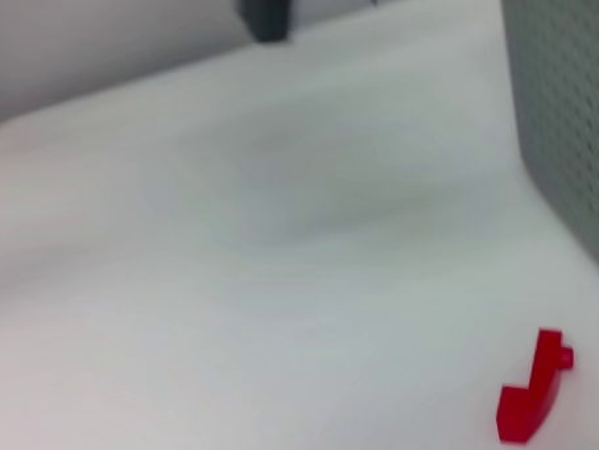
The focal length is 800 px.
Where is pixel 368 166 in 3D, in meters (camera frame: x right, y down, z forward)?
(0.040, -0.034, 0.465)

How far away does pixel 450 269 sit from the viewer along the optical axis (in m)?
0.38

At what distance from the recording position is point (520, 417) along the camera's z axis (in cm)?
28.6

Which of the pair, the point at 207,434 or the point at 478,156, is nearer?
the point at 207,434

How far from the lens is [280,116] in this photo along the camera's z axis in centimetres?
54.1

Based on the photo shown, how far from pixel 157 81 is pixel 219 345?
319 millimetres

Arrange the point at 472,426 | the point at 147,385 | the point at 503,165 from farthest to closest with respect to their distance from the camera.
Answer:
the point at 503,165, the point at 147,385, the point at 472,426

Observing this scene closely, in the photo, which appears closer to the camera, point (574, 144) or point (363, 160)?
point (574, 144)

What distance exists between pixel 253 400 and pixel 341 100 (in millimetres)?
251

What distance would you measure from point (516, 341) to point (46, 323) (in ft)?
0.80

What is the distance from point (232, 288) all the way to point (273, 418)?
93 mm

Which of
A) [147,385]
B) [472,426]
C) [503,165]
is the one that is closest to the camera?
[472,426]

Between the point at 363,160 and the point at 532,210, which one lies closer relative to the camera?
the point at 532,210

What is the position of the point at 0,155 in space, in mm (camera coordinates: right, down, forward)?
(-218, -51, 605)

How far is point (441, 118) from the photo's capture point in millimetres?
485

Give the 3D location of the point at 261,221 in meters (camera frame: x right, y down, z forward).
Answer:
(-0.021, -0.002, 0.451)

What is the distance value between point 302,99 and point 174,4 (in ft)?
0.58

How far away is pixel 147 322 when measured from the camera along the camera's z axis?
0.41 metres

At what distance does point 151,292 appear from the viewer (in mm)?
427

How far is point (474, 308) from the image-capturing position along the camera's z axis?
35.3 centimetres

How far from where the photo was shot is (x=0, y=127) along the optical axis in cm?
64.4

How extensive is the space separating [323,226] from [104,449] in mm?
158

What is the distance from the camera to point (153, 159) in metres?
0.54
